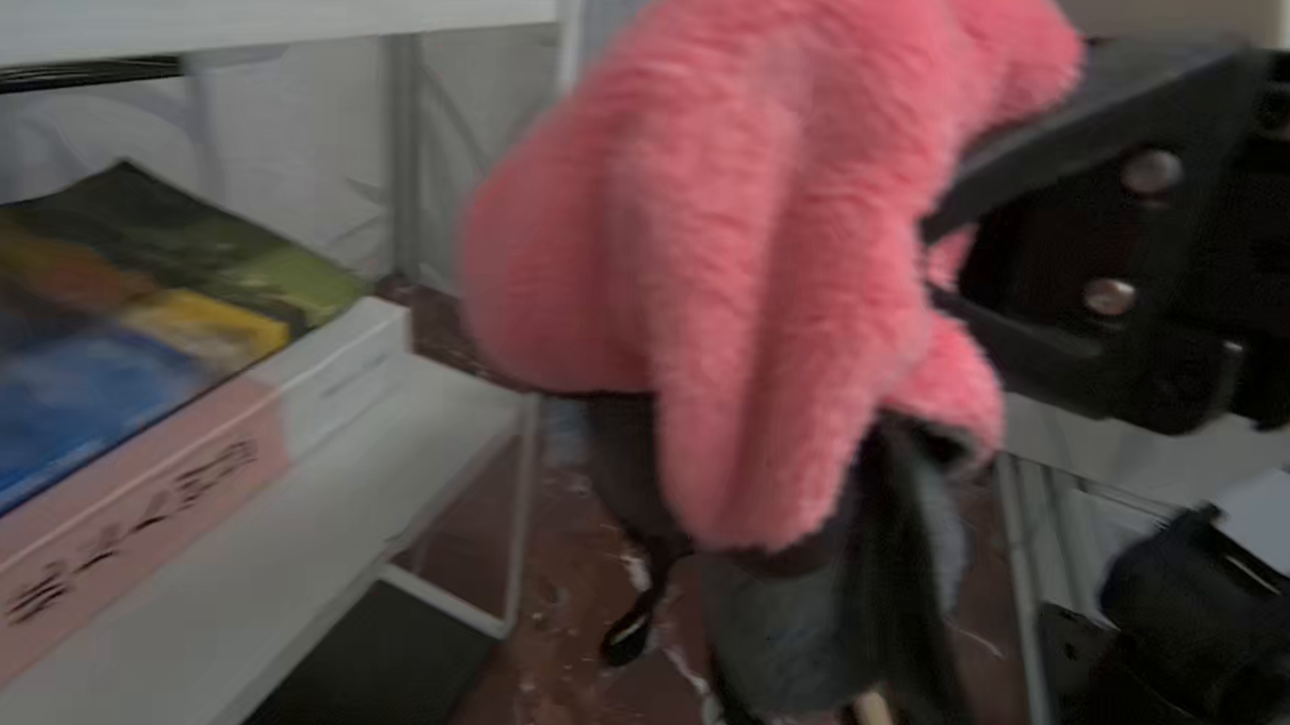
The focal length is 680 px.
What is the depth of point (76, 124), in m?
0.51
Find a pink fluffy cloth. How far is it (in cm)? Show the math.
Location: (696, 257)
Edge pixels: (613, 43), (995, 378)
Size in the image = sqrt((995 - 613)^2 + (378 - 43)^2) = 508 px
True size: about 7.1 cm
Depth = focal length * true size / size in the image = 680 * 7.1 / 508 = 9.5 cm
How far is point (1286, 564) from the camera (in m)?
0.34
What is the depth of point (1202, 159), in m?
0.12
